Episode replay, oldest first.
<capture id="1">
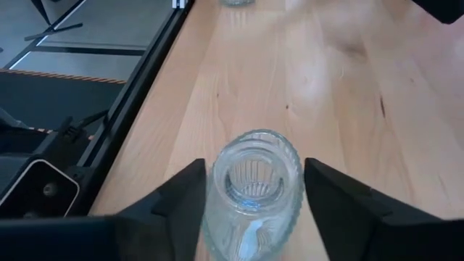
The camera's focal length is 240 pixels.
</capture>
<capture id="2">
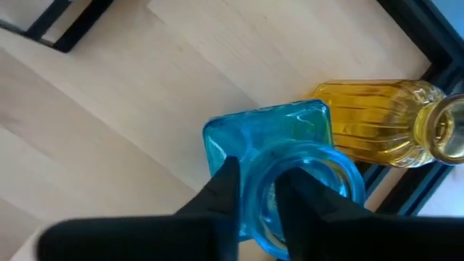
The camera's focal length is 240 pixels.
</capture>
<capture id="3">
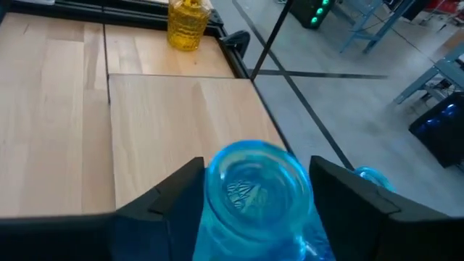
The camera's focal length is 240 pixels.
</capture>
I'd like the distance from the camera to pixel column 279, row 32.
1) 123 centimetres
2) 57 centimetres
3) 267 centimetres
3
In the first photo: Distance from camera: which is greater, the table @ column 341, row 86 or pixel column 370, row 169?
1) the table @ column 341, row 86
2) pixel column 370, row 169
1
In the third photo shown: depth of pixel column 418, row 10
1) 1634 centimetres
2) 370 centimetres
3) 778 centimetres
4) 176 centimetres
2
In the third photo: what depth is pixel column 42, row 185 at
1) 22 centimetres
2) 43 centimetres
1
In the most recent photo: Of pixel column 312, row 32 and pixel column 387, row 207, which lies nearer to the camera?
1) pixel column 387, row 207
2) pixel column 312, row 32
1
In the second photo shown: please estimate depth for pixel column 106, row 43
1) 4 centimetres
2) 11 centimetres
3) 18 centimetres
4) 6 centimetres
3
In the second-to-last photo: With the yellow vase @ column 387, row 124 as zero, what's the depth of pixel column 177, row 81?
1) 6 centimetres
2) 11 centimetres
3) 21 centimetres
1
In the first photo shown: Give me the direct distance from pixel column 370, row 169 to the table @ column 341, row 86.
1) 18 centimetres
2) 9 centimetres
2
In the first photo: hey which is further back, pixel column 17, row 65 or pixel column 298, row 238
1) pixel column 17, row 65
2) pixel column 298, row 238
1
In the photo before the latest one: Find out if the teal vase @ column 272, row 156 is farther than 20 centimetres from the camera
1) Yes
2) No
2
